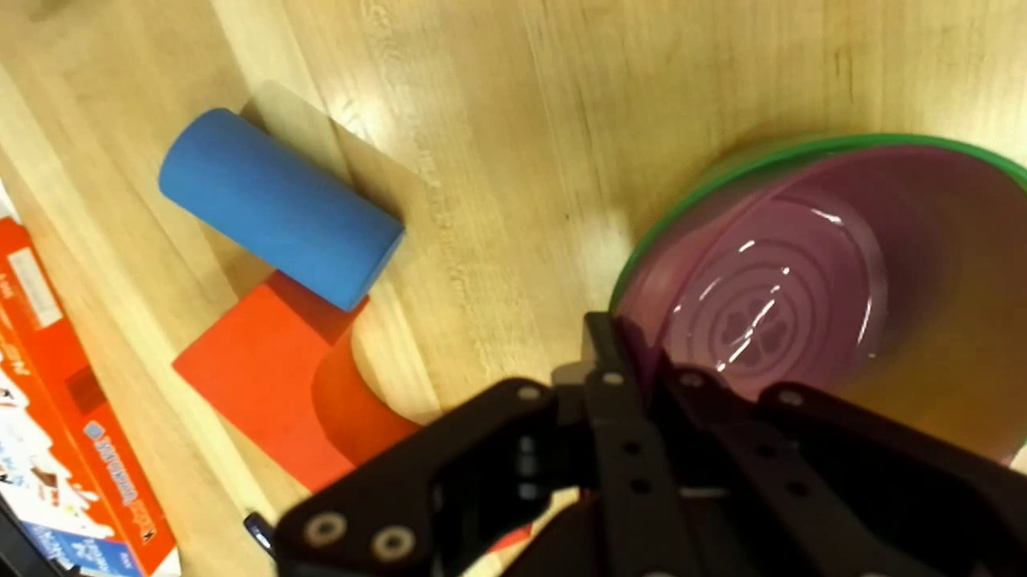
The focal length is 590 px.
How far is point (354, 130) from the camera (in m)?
0.22
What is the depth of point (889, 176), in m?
0.17
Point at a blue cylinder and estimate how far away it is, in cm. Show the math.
Position in the image: (237, 179)
Endpoints: (176, 141), (380, 269)
Apparent size = sqrt((380 - 176)^2 + (269 - 141)^2) = 241 px
Actual size: about 8.0 cm
Distance = focal length * actual size / apparent size = 590 * 8.0 / 241 = 19.6 cm
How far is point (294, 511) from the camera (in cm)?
8.6
